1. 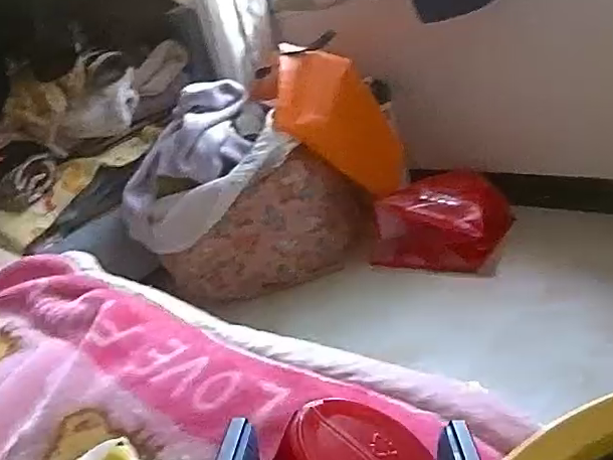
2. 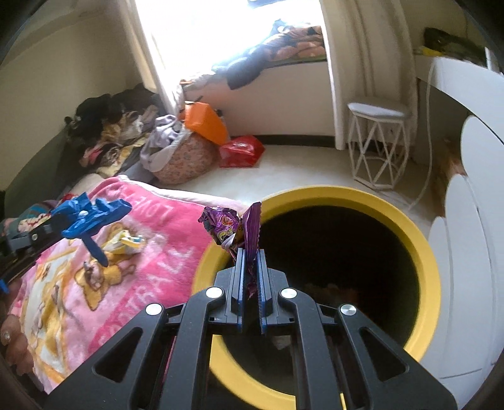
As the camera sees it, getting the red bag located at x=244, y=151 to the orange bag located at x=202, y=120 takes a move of 0.326 m left, 0.248 m up and 0.071 m back.
